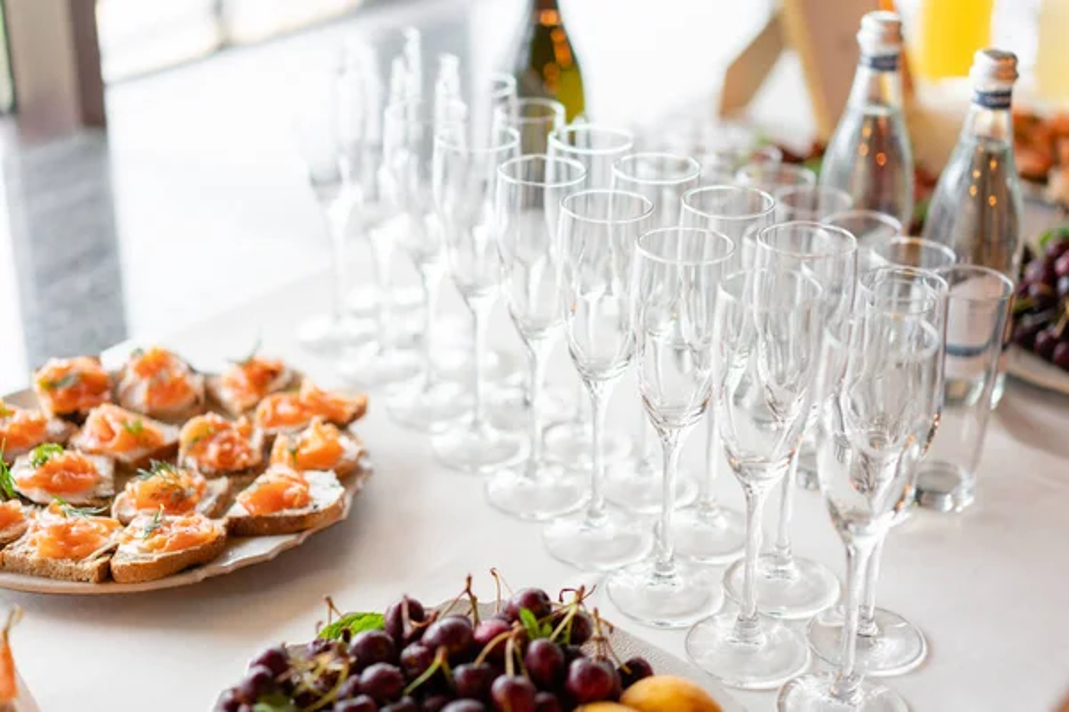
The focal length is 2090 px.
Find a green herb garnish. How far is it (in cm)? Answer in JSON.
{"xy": [353, 625], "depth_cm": 100.3}
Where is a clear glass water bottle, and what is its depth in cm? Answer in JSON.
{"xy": [873, 127], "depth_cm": 143.0}
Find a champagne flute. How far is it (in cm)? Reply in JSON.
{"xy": [761, 451], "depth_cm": 102.6}
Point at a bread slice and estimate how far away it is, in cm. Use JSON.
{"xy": [202, 506], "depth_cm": 114.9}
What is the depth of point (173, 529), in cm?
110.5
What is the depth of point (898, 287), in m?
1.080
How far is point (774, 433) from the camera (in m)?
1.023
